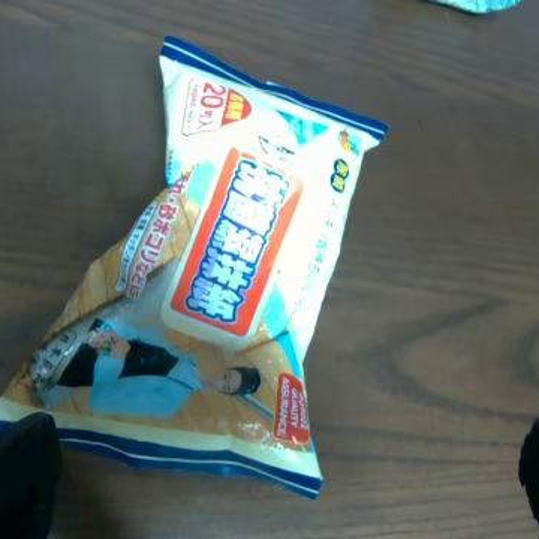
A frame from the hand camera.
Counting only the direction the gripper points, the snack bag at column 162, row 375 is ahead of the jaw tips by 0.093 meters.
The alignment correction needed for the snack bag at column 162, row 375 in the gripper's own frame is 0.052 meters left and 0.057 meters down.
